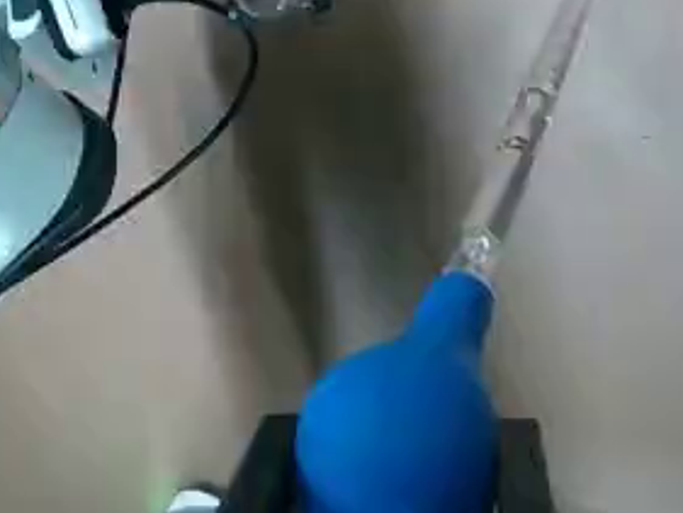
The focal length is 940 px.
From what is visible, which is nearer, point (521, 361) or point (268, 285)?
point (521, 361)

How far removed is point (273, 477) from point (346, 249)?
0.633 metres

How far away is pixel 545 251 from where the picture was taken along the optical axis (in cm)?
64.8

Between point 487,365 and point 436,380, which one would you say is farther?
point 487,365

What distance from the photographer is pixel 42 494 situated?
1.311m

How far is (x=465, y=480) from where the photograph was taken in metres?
0.140

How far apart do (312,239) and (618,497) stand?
310 mm

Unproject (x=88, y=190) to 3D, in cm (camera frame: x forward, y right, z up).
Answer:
(58.2, -14.9, 4.1)

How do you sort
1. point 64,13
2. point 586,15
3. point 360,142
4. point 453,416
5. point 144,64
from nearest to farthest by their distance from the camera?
1. point 453,416
2. point 64,13
3. point 586,15
4. point 360,142
5. point 144,64

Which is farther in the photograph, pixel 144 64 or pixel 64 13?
pixel 144 64

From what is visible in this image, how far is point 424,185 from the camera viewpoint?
687mm

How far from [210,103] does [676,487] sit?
1.530 ft

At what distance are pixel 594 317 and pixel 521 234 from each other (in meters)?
0.076

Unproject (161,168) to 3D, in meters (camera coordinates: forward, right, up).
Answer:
(0.859, -0.158, 0.080)

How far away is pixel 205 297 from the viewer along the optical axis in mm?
910

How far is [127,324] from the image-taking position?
3.318ft

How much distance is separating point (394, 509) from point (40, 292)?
1.008 meters

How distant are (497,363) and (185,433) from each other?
16.93 inches

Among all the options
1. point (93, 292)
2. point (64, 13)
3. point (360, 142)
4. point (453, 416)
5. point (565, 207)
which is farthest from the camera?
point (93, 292)

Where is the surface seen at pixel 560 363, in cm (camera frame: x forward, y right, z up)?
(68.7, 16.0, -7.7)

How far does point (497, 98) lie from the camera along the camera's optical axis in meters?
0.613

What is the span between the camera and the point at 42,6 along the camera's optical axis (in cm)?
47.5

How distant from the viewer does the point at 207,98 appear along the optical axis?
78.2cm
